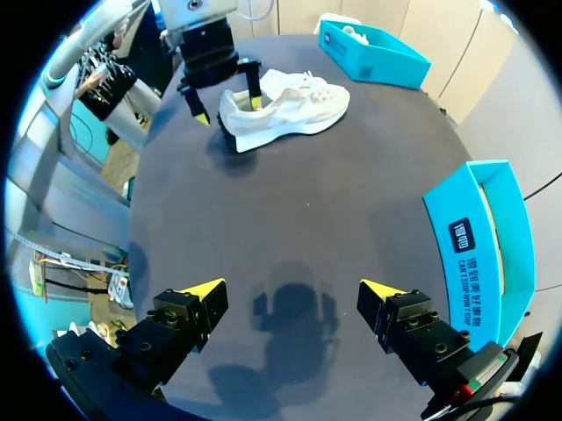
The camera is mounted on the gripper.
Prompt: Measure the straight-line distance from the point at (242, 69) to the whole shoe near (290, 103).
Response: 0.107 meters

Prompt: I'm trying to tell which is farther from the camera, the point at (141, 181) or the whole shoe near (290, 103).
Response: the point at (141, 181)

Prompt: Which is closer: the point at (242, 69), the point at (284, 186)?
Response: the point at (242, 69)

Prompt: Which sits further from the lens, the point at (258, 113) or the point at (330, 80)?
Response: the point at (330, 80)

